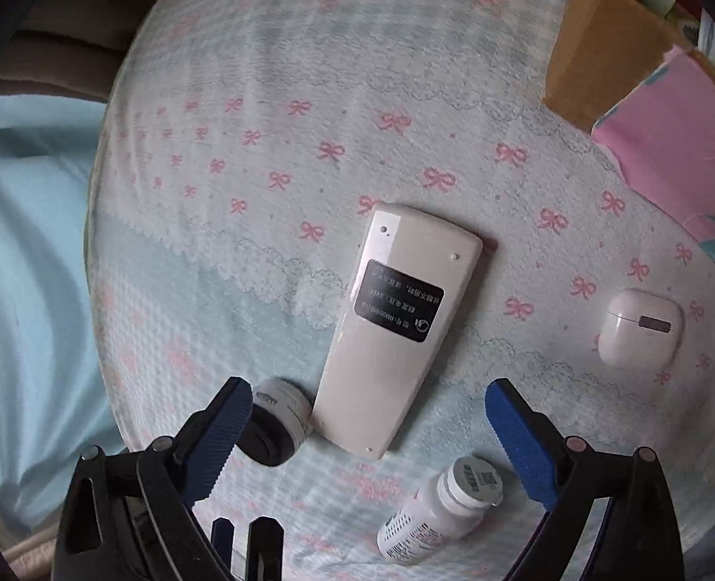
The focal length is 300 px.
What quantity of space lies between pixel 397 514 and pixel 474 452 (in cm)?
7.3

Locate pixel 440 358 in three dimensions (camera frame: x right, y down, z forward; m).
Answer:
(0.046, 0.037, 0.155)

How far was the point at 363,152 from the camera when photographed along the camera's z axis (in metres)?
0.144

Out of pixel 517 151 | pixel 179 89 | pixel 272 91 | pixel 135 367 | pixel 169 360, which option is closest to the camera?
pixel 517 151

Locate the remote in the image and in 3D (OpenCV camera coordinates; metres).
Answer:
[399, 327], at (0.021, 0.018, 0.142)

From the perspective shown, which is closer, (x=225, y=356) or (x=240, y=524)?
(x=225, y=356)

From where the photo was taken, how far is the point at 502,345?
141 mm

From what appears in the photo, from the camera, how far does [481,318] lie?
0.142m

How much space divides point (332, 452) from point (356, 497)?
53mm

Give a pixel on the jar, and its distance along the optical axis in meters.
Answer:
[277,420], 0.168 meters

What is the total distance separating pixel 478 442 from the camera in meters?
0.156

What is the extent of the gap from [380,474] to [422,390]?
8.6 centimetres

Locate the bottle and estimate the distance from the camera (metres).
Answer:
(438, 514), 0.132 metres

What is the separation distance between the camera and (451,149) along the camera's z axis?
0.128 m

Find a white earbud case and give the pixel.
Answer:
[642, 327]

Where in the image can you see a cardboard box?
(600, 64)

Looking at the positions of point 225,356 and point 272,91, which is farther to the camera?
point 225,356

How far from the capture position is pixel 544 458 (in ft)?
0.188

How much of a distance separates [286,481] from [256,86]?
330mm

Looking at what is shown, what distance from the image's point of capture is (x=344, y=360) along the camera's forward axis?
0.160m

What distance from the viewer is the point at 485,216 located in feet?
0.427

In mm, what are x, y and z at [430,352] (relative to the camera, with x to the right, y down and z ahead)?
(36, 31, 141)
